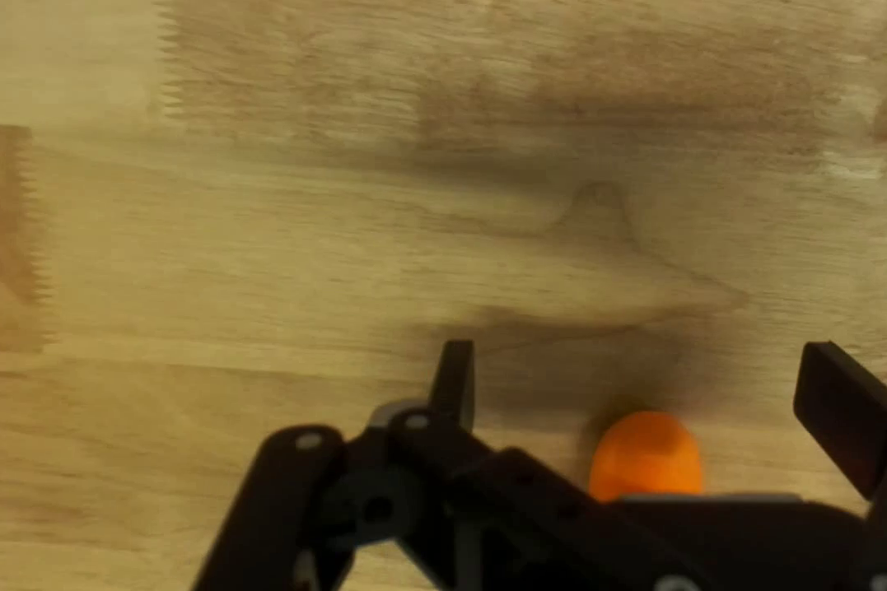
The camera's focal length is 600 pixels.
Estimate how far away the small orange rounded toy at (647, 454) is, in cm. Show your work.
True span: about 3.4 cm
Edges: (593, 459), (697, 450)
Span in pixels = sqrt((697 - 593)^2 + (459 - 450)^2) = 104 px
Distance from the camera = focal length * true span / span in pixels = 600 * 3.4 / 104 = 19.6 cm
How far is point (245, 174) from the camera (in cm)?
20.0
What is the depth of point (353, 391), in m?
0.218
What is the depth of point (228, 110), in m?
0.195
